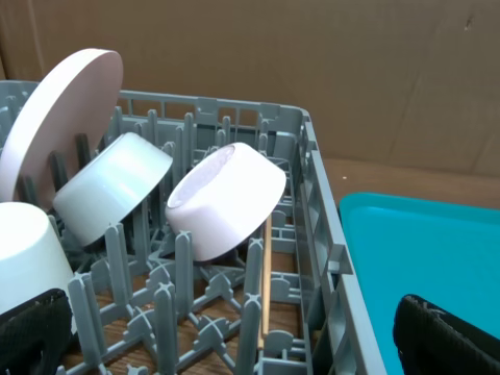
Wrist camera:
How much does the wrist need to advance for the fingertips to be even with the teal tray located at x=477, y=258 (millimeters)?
Estimated 238 mm.
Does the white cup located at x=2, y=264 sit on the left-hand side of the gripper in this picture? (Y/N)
Y
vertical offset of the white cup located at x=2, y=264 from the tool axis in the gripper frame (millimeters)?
It's 42 mm down in the gripper's frame.
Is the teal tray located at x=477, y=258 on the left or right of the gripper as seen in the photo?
My answer: right.
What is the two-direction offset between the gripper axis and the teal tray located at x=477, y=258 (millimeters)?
Shift 277 mm right and 168 mm down.
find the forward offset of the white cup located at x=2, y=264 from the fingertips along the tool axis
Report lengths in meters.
0.071 m more.
